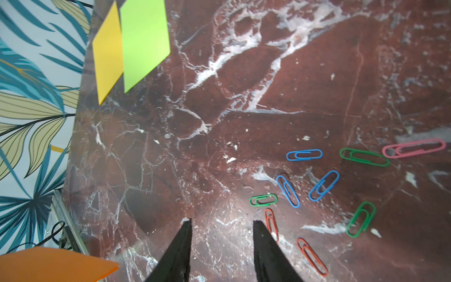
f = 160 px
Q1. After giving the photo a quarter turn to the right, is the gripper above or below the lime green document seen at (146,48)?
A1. below

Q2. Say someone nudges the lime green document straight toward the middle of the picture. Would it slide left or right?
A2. right

